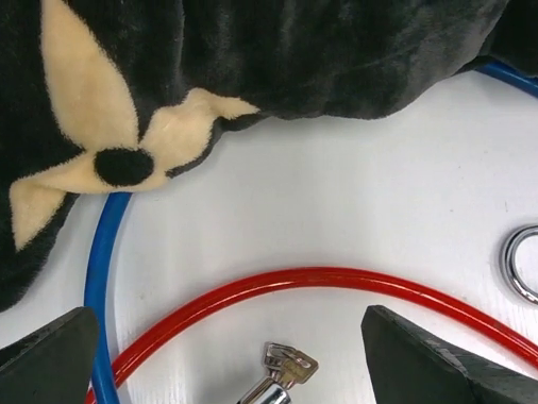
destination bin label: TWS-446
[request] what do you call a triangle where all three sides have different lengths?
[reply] it's called a scalene triangle.
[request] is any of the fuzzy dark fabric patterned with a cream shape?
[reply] yes, it is
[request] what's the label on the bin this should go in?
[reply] TWS-446
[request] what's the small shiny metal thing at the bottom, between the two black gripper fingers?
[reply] it looks like a key sitting in a metal lock cylinder.
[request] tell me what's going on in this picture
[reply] a dark plush cloth with a cream design lies on a white surface with a blue tube, a red tube, a metal ring and a key in what looks like a lock, with two black gripper fingers at the bottom.
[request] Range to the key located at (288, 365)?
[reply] approx. 26.3 centimeters
